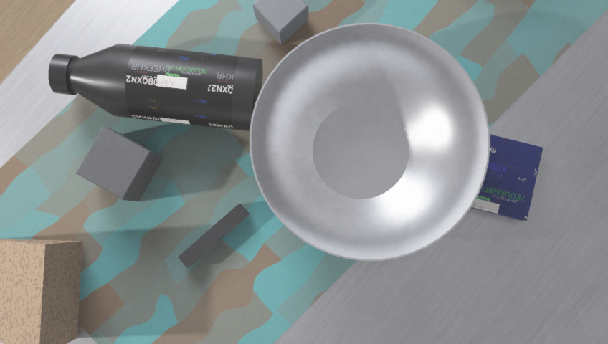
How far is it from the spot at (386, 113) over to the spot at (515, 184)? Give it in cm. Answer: 11.4
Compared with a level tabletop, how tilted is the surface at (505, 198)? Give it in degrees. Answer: 0
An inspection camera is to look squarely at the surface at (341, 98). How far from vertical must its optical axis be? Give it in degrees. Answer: 31
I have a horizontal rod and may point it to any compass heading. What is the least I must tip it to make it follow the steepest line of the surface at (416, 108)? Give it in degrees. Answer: 36
